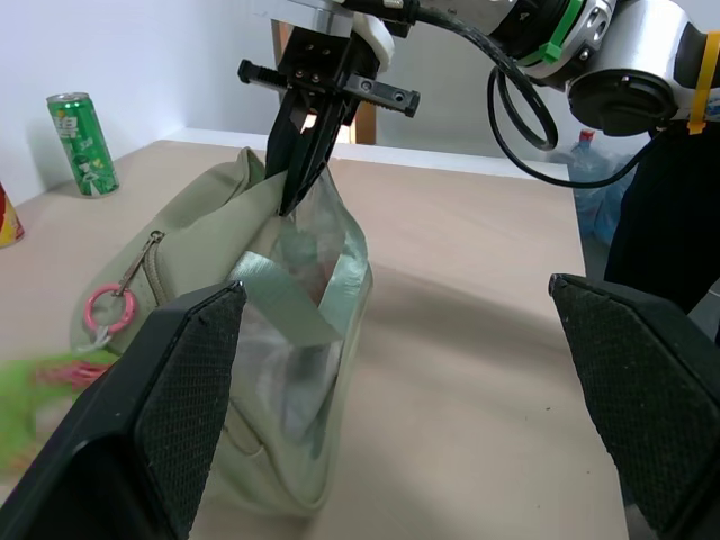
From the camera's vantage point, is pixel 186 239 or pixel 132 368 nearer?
pixel 132 368

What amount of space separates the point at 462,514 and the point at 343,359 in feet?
0.396

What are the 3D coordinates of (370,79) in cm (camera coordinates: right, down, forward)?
(0.6, -11.1, 25.4)

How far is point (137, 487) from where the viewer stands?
0.060m

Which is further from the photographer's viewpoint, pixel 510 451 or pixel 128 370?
pixel 510 451

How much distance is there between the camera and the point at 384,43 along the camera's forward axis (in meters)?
0.247

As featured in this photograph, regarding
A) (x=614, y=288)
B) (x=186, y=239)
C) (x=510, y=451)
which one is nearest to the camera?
(x=614, y=288)

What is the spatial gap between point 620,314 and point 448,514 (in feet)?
0.759

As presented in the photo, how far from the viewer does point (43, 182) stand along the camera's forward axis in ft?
2.224

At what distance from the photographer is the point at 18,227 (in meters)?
0.555

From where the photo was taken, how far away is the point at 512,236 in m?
0.551

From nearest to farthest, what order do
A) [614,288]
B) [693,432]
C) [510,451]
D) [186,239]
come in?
[693,432] < [614,288] < [186,239] < [510,451]

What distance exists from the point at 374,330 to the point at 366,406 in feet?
0.279

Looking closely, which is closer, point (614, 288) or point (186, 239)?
point (614, 288)

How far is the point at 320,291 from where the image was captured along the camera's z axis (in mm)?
302

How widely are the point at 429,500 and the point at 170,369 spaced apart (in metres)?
0.250

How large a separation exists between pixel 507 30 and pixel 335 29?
11.4 centimetres

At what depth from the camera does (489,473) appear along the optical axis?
286 millimetres

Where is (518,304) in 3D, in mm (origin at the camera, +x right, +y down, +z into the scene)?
(154, 32, 436)

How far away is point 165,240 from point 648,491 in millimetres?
168

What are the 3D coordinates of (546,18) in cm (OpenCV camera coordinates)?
(11.2, -15.3, 26.5)

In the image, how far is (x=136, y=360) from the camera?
2.62 inches

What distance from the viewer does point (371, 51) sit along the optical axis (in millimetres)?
252
